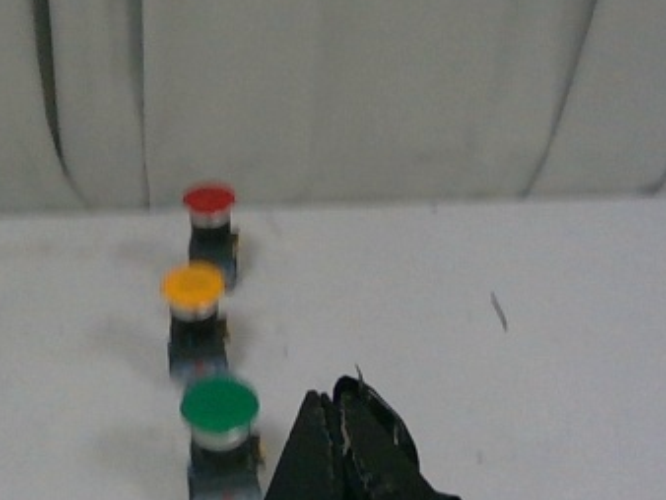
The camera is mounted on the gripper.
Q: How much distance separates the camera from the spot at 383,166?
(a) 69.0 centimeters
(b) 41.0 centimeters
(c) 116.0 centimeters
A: (a) 69.0 centimeters
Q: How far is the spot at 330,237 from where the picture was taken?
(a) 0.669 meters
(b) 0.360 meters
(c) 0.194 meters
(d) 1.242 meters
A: (a) 0.669 meters
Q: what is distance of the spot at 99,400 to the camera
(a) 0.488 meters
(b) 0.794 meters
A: (a) 0.488 meters
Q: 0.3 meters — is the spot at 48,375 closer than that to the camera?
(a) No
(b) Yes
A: (a) No
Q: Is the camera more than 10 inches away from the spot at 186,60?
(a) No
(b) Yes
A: (b) Yes
